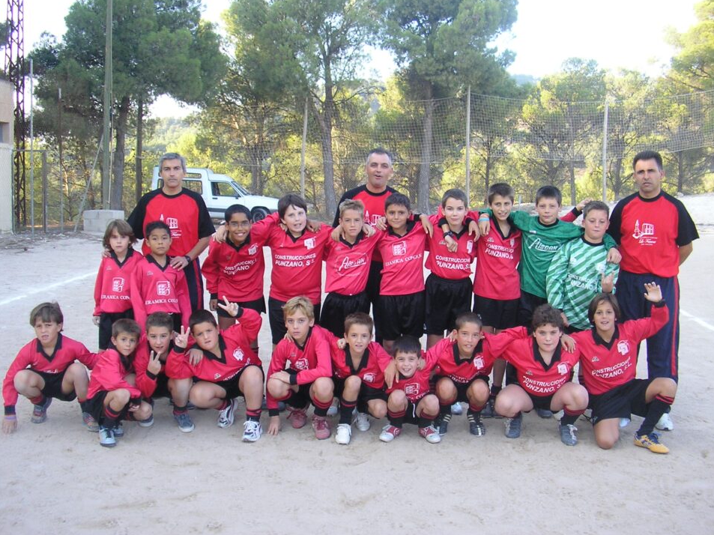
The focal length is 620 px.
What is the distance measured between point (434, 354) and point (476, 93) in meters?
18.3

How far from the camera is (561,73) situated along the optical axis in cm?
2770

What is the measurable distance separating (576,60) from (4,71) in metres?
22.5

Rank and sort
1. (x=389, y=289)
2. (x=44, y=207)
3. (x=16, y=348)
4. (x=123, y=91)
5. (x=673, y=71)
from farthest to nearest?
(x=673, y=71)
(x=123, y=91)
(x=44, y=207)
(x=16, y=348)
(x=389, y=289)

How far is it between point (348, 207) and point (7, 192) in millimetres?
14946

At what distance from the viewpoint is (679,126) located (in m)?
19.7

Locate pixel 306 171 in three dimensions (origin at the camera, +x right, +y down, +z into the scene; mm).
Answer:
(-1800, -3451, 22153)

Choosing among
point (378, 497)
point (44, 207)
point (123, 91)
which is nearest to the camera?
point (378, 497)

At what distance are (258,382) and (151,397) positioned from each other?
2.52 ft

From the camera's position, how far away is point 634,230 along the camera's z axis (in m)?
4.19

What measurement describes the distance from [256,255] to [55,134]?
18.6m

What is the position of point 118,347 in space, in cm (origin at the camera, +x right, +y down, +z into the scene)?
(-149, 50, 386)

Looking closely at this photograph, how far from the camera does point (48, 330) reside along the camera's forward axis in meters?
3.85

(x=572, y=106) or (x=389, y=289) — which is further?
(x=572, y=106)

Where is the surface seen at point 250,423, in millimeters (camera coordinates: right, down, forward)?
(-647, 950, 3761)

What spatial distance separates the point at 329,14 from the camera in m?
21.3

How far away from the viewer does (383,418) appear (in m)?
4.19

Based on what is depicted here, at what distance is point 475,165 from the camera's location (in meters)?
20.5

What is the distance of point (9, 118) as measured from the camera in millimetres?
16501

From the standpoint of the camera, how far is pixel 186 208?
4.72 meters

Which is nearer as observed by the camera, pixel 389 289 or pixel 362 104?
pixel 389 289

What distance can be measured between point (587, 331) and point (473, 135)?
54.3 ft
